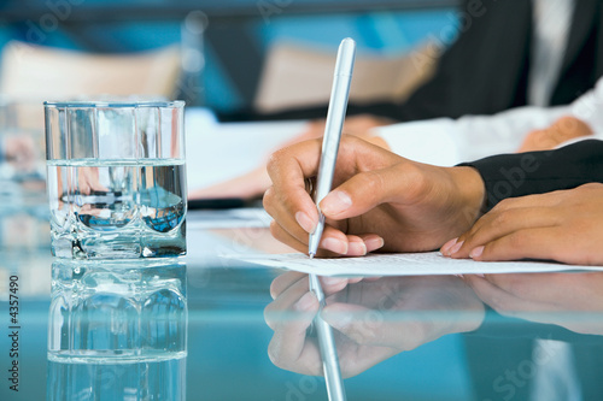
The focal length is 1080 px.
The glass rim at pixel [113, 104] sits 611 millimetres from the camera.
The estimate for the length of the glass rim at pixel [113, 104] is 80 millimetres.
